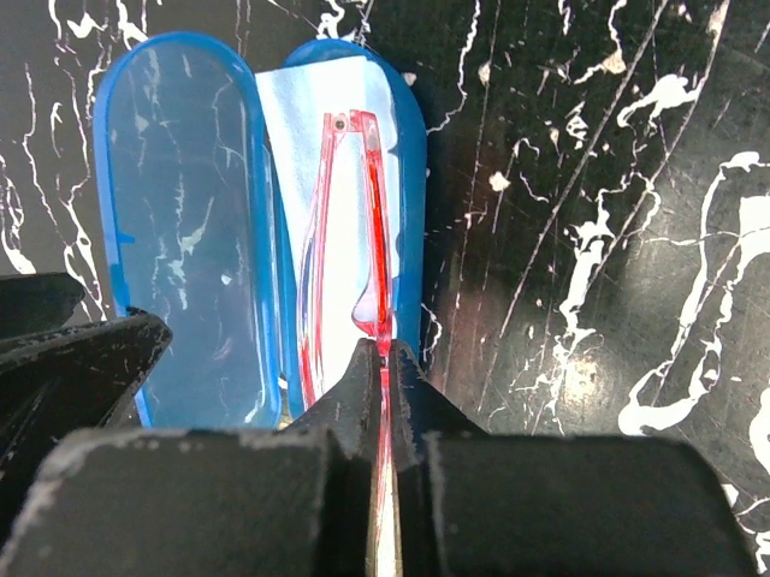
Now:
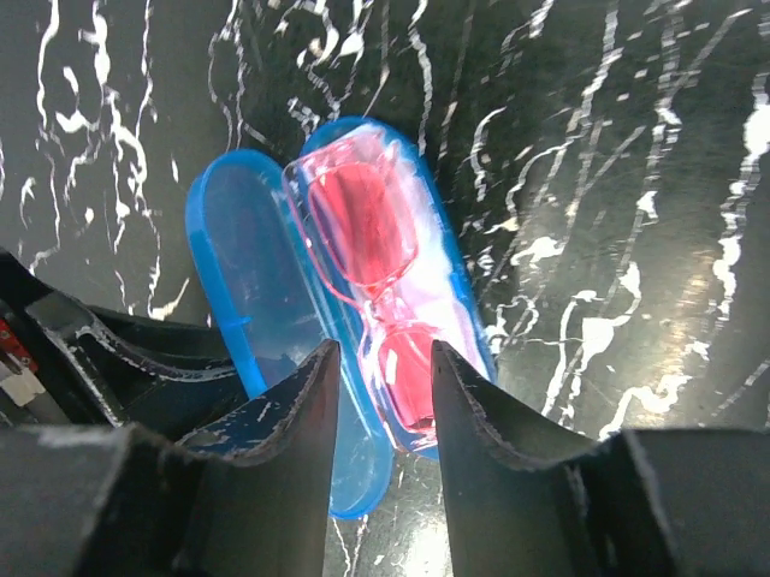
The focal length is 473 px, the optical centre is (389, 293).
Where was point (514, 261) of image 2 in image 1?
[621, 120]
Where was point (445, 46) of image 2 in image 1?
out of view
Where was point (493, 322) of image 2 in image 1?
[592, 218]
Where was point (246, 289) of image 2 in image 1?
moved
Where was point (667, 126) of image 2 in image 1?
out of view
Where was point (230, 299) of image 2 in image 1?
moved
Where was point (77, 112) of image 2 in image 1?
[87, 15]
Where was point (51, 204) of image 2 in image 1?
[78, 130]
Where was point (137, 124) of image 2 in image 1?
[144, 16]
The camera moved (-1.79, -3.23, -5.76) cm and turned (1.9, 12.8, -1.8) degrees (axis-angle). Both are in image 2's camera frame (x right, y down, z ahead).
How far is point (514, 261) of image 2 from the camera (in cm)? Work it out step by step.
Same point in image 1: (621, 120)
Lens distortion: small
Corrected for the turn = (621, 120) rotated by (-1.9, -12.8, 1.8) degrees = (504, 155)
Shift in y = 155 − 261 = -106 px
Pixels from centre = 155 − 293 = -138 px
Depth = (focal length × move down − pixels from centre × move ahead) ÷ shift = (473 × (-3.23) − (-138) × (-5.76)) ÷ (-106) = (-1527.79 − 794.88) ÷ (-106) = -2322.67 ÷ (-106) = 21.9 cm
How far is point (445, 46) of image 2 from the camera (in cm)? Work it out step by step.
Same point in image 1: out of view, so can't triangulate
Depth by eye ≈ 20.1 cm
